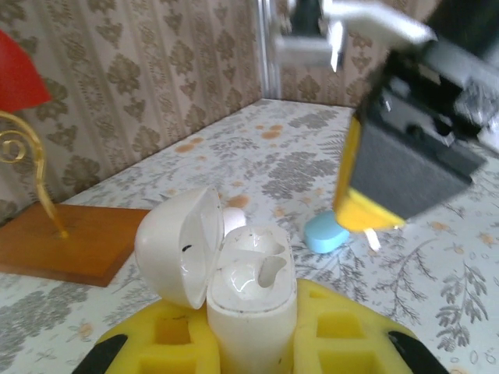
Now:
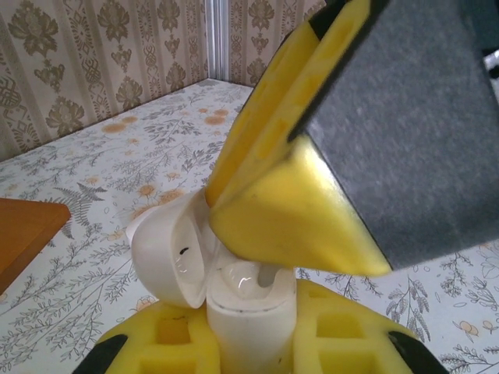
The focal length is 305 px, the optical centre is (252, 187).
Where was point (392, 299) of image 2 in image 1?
[447, 283]
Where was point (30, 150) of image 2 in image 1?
[121, 171]
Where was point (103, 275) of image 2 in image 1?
hidden
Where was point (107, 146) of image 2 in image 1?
[180, 163]
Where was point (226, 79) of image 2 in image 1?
[279, 97]
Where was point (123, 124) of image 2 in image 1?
[192, 144]
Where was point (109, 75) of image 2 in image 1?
[179, 105]
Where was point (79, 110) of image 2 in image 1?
[156, 135]
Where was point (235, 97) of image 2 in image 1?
[288, 112]
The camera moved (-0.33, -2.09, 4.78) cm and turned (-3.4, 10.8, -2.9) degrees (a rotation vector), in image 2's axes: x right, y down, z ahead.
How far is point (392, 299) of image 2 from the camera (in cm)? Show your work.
Match in image 1: (447, 283)
Lens distortion: small
Without the rotation = (447, 283) rotated by (3.4, -10.8, 2.9) degrees = (368, 263)
Shift in y = 263 - 299 = -36 px
Pixels from centre = 263 - 187 = 76 px
Depth = (focal length · move down - pixels from centre · move ahead) / shift = (305 · (-2.09) - 76 · 4.78) / (-36) = (-637.45 - 363.28) / (-36) = -1000.73 / (-36) = 27.8 cm
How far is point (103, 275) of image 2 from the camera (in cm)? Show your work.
Match in image 1: hidden, so can't triangulate
Estimated depth ≈ 28.6 cm
